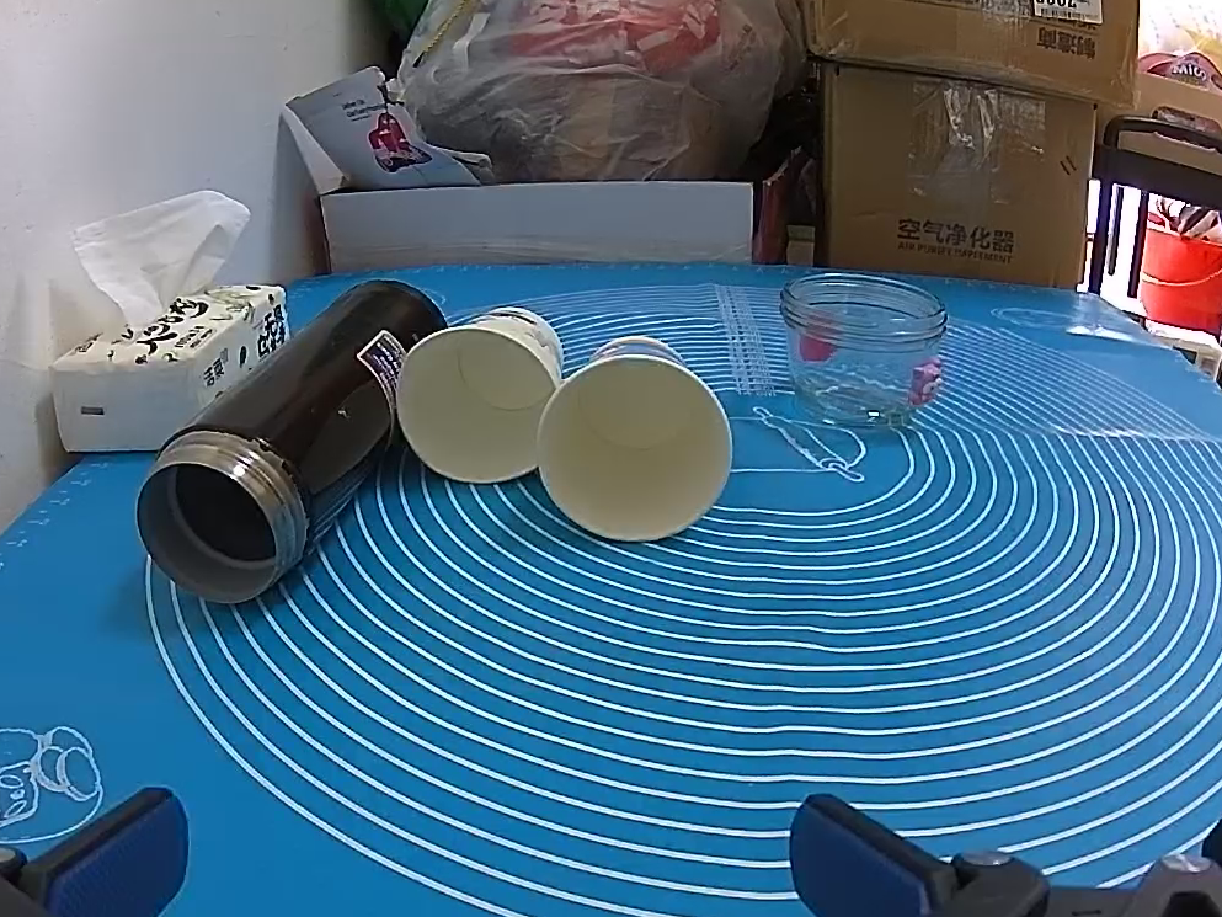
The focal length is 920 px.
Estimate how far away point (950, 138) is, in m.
0.636
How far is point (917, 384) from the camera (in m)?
0.386
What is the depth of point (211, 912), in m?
0.208
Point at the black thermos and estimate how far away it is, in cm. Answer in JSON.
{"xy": [294, 442], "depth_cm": 31.1}
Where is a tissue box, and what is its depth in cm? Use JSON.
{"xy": [171, 355], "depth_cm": 41.8}
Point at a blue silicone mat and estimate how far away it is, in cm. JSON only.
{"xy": [737, 702], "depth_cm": 26.0}
